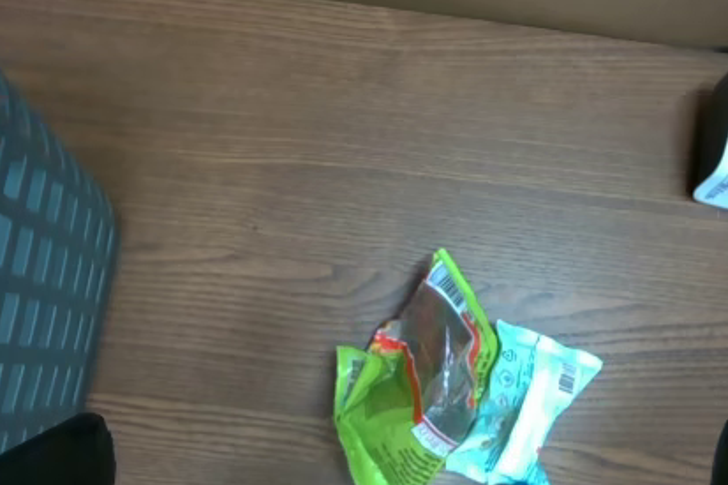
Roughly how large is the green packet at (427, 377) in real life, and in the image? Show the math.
Actual size ≈ 14.4 cm
Edge pixels: (347, 456), (487, 319)
Size in the image = √((487 − 347)² + (456 − 319)²) = 196 px
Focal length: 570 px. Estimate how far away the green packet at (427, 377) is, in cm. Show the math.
Depth = focal length × actual size / size in the image = 570 × 14.4 / 196 = 41.9 cm
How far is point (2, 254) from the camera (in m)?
0.297
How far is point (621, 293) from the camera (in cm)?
49.1
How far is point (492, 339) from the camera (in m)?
0.444
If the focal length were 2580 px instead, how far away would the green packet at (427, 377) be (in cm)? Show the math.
Depth = focal length × actual size / size in the image = 2580 × 14.4 / 196 = 189.6 cm
